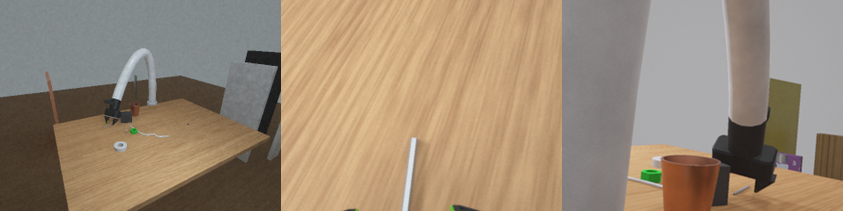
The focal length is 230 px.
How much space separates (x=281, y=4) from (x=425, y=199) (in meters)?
0.245

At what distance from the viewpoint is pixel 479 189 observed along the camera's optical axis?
0.135 m

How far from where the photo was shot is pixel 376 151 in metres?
0.151

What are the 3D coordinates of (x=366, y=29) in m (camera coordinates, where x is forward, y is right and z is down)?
(0.211, -0.050, -0.068)

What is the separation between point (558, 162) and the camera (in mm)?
141

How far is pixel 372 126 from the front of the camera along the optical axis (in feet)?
0.526

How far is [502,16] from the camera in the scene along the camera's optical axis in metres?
0.207

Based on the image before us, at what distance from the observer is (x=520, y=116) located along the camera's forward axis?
15.8 cm

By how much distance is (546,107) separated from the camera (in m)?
0.160

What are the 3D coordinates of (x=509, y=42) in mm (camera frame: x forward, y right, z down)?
(191, 69, -49)

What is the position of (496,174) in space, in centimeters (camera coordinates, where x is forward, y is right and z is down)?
(13.9, 4.4, 4.1)

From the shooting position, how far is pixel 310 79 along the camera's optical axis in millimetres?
186

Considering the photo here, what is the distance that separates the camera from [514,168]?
0.461 ft
